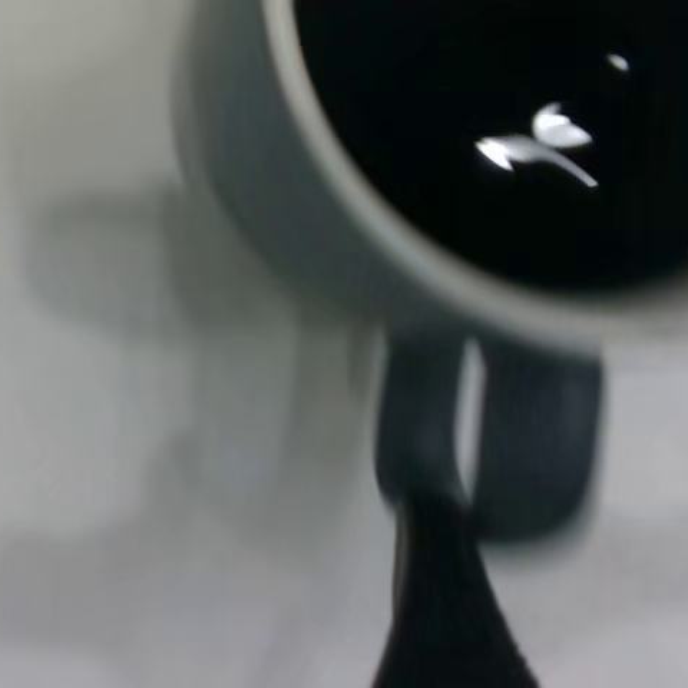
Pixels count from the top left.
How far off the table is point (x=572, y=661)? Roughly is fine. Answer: 0 cm
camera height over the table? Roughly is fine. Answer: 19 cm
